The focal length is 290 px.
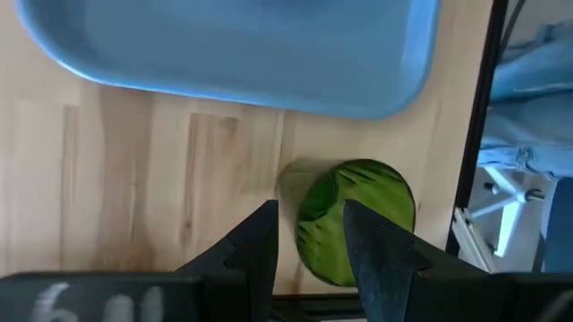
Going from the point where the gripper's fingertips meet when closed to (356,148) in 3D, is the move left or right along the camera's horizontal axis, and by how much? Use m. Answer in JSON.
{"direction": "right", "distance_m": 0.065}

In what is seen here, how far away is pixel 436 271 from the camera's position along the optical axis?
58 mm

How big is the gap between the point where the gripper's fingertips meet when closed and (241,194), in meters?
0.191

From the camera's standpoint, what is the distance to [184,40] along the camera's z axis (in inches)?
10.10

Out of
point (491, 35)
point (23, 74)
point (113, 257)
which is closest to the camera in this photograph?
point (23, 74)

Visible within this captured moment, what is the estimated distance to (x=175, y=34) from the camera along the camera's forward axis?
25.4 cm

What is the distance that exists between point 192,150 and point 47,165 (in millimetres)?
118

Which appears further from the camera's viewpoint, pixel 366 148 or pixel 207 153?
pixel 366 148

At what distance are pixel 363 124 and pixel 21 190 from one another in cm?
32.0

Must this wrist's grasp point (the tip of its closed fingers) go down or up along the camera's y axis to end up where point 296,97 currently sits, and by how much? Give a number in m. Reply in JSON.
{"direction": "up", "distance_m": 0.081}

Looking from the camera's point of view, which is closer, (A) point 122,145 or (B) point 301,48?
(A) point 122,145

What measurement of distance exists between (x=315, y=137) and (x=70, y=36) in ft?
0.746

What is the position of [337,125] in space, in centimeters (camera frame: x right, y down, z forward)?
(5.3, -4.0, 30.9)

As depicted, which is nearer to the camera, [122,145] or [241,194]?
[122,145]

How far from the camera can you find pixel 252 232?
7.7 cm

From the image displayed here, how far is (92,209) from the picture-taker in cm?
25.6

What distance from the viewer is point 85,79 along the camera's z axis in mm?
242

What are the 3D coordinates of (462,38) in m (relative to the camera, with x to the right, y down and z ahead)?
(0.203, -0.147, 0.334)

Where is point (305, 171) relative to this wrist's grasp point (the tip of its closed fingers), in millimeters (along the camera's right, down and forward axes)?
(8, -11, 197)

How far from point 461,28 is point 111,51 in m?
0.367

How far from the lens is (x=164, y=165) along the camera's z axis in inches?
10.56

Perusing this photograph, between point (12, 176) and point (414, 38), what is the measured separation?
39.9 cm

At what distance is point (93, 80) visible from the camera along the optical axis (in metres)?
0.224

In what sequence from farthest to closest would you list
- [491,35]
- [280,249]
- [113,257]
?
1. [491,35]
2. [280,249]
3. [113,257]

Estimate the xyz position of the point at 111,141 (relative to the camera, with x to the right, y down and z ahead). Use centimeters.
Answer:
(-15.6, -1.9, 25.3)

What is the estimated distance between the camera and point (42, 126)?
0.238 metres

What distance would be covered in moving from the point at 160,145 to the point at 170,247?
99mm
